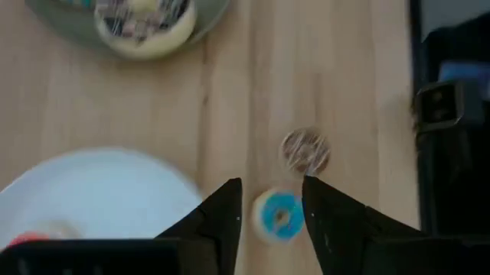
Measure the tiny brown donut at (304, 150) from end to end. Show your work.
True size ≈ 5.2 cm
Edge pixels: (292, 131), (319, 172)
Apparent size = √((319 − 292)² + (172 − 131)²) = 49 px
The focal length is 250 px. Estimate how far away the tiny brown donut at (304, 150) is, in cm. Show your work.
Distance = focal length × true size ÷ apparent size = 250 × 5.2 ÷ 49 = 26.5 cm
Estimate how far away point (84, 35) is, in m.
0.241
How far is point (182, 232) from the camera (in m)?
0.060
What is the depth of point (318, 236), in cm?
8.6
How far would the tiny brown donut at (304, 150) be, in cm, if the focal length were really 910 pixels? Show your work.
Distance = focal length × true size ÷ apparent size = 910 × 5.2 ÷ 49 = 96.6 cm
